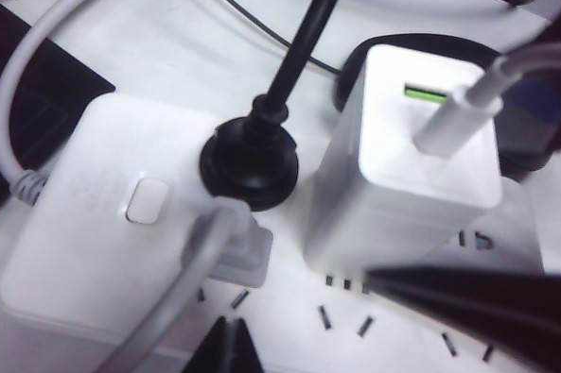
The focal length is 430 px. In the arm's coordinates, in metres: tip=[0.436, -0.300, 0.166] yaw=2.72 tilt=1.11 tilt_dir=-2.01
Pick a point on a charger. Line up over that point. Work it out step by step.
Charger: pixel (390, 200)
Spot straight below the gripper: (235, 368)
Error right in the image ≈ 0.034 m
Error up in the image ≈ 0.023 m
Image right, in the arm's axes = (cos(yaw), sin(yaw)) = (cos(2.72), sin(2.72)) = (-0.912, 0.409)
Image up, in the arm's axes = (-sin(yaw), cos(yaw)) = (-0.409, -0.912)
Move = error right × image right + error up × image up = 0.034 × (-0.912, 0.409) + 0.023 × (-0.409, -0.912) = (-0.040, -0.007) m
New position = tip + move = (0.436, -0.300) + (-0.040, -0.007) = (0.396, -0.307) m
Distance to move = √((-0.040)² + (-0.007)²) = 0.041 m
Lined up already (within 0.02 m)? 0.041 ≥ 0.02, so no
